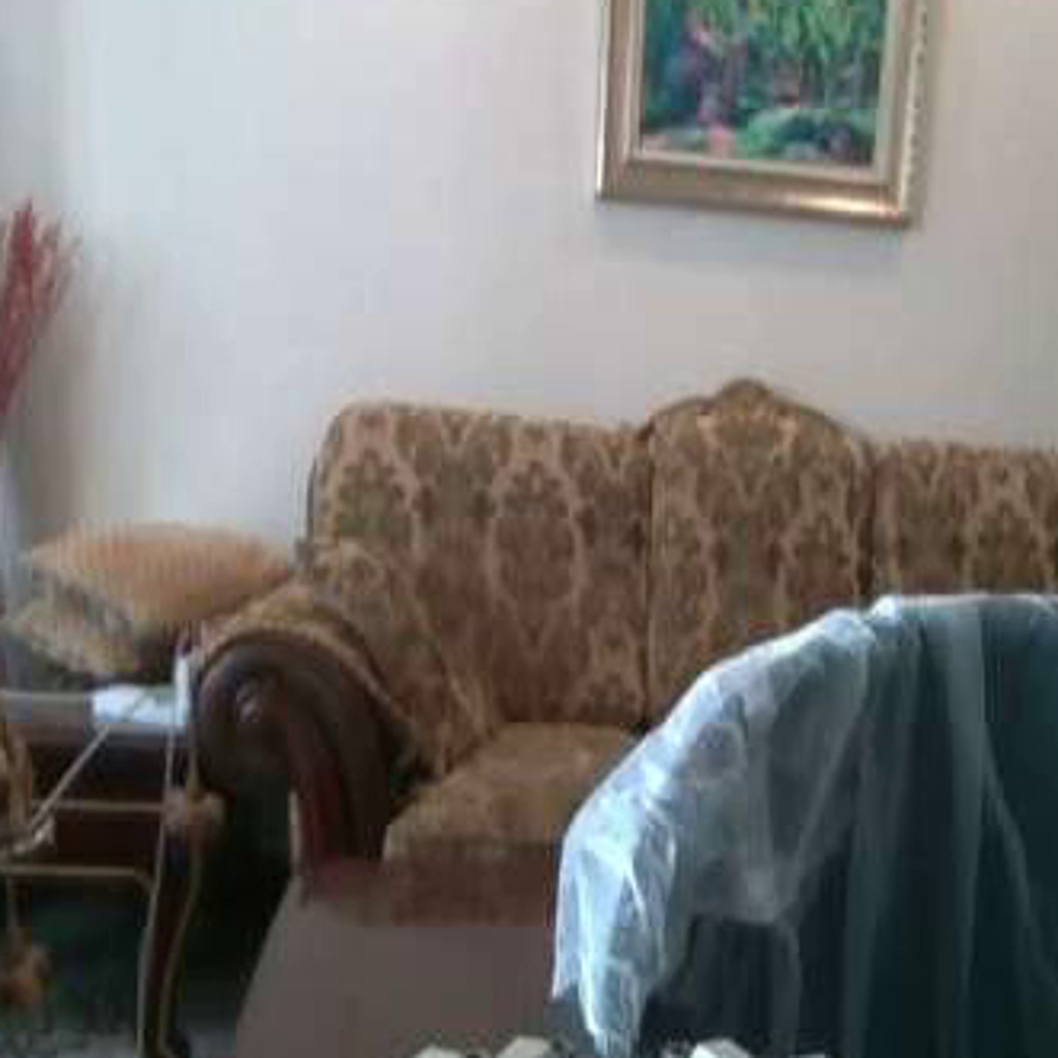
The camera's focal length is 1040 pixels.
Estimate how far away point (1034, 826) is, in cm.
30.9
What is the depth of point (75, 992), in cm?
212.7
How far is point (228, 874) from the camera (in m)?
1.86
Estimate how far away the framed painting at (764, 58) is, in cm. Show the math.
Actual size ≈ 81.2 cm
Edges: (606, 52), (929, 66)
Apparent size = √((929 - 606)² + (66 - 52)²) = 323 px
Depth = focal length · actual size / apparent size = 1040 · 81.2 / 323 = 261.4 cm
